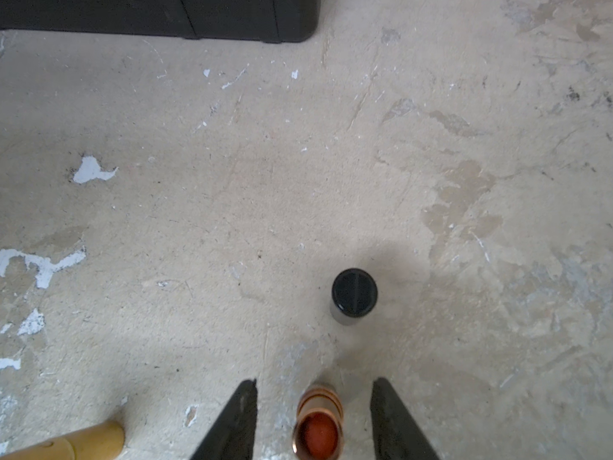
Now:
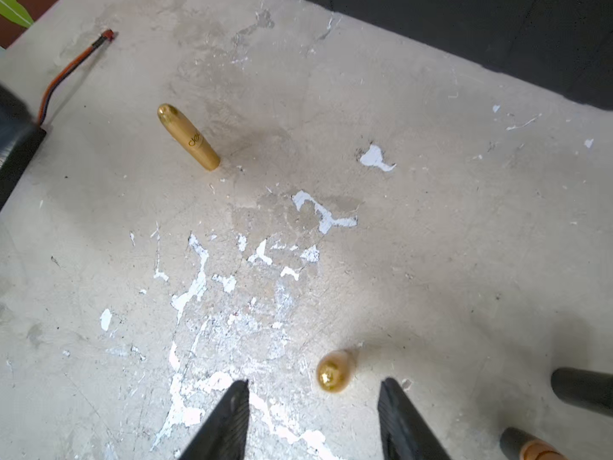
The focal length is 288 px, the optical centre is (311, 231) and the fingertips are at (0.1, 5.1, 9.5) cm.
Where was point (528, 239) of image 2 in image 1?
[271, 183]
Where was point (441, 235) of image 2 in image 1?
[186, 220]
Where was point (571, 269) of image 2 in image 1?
[315, 192]
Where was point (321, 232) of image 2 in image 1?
[40, 289]
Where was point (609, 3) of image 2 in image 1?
out of view
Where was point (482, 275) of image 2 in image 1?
[239, 241]
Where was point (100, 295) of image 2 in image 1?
out of view
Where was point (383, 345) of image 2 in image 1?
[153, 383]
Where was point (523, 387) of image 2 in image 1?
[310, 334]
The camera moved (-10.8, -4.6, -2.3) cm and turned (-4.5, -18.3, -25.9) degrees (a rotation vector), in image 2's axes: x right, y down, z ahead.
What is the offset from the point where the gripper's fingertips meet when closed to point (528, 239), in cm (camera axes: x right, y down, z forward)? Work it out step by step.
In image 1: (271, 183)
Lens distortion: small
Without the rotation = (271, 183) rotated by (4.5, 18.3, 25.9) degrees = (392, 167)
Parallax in x = 392 - 528 = -136 px
Pixels from centre = 392 - 311 = 81 px
Depth = (focal length * move right - pixels from centre * move ahead) / parallax = (288 * (-10.8) - 81 * (-2.3)) / (-136) = (-3110.4 - (-186.3)) / (-136) = -2924.1 / (-136) = 21.5 cm
Right of the camera = (x - centre x) * depth / focal length = (528 - 311) * 21.5 / 288 = 16.2 cm
Down from the camera = (y - centre y) * depth / focal length = (239 - 231) * 21.5 / 288 = 0.6 cm
Offset = (right, down, depth) - fingertips = (16.2, 0.6, 21.5) - (0.1, 5.1, 9.5) = (16.1, -4.5, 12.0) cm
Is that point where the fingertips would close? no
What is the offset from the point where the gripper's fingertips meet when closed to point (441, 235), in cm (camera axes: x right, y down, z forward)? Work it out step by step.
In image 1: (186, 220)
Lens distortion: small
Without the rotation = (186, 220) rotated by (4.5, 18.3, 25.9) degrees = (302, 169)
Parallax in x = 302 - 441 = -139 px
Pixels from centre = 302 - 311 = -9 px
Depth = (focal length * move right - pixels from centre * move ahead) / parallax = (288 * (-10.8) - (-9) * (-2.3)) / (-139) = (-3110.4 - 20.7) / (-139) = -3131.1 / (-139) = 22.5 cm
Right of the camera = (x - centre x) * depth / focal length = (441 - 311) * 22.5 / 288 = 10.2 cm
Down from the camera = (y - centre y) * depth / focal length = (235 - 231) * 22.5 / 288 = 0.3 cm
Offset = (right, down, depth) - fingertips = (10.2, 0.3, 22.5) - (0.1, 5.1, 9.5) = (10.1, -4.8, 13.0) cm
Is that point where the fingertips would close? no
